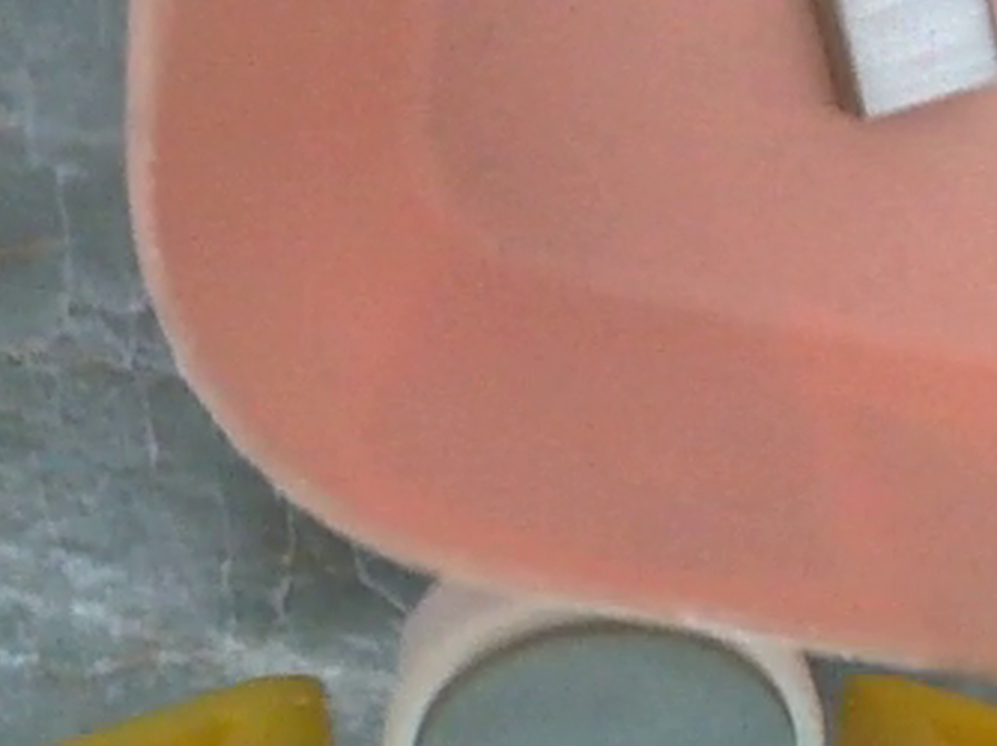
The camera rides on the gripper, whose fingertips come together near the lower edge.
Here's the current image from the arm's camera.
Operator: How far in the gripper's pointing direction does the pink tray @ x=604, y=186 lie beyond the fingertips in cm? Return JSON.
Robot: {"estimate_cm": 2.6}
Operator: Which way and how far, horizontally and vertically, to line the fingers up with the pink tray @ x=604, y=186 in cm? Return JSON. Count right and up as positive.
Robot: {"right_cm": 0.2, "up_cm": 3.7}
